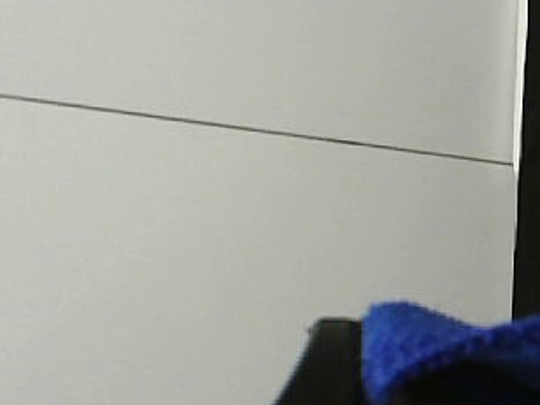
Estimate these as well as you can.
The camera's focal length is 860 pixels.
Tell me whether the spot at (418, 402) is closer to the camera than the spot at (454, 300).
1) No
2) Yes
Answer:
2
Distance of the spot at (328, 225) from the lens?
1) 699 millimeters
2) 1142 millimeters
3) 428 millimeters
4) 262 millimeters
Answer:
2
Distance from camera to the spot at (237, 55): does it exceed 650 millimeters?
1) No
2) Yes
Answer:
2
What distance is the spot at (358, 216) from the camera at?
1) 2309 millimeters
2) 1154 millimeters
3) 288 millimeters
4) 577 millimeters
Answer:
2
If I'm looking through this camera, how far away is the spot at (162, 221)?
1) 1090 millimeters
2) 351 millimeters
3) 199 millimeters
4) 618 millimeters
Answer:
1
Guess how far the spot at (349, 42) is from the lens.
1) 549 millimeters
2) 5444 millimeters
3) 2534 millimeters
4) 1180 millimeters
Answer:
4
